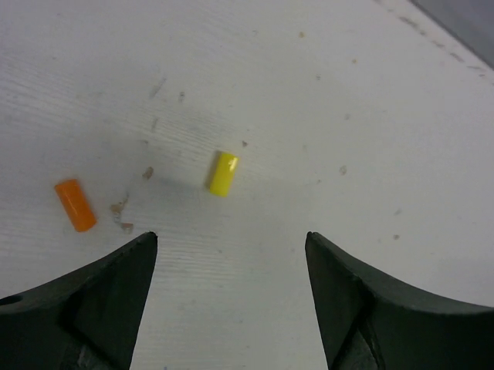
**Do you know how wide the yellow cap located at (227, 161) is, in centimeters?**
1.3 centimeters

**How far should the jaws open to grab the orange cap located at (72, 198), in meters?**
0.013 meters

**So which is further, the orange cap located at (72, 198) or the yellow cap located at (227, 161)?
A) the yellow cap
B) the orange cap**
A

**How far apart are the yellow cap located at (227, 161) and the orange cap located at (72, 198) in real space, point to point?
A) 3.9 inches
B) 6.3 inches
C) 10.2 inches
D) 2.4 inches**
A

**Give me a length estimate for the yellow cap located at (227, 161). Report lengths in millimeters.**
31 millimeters

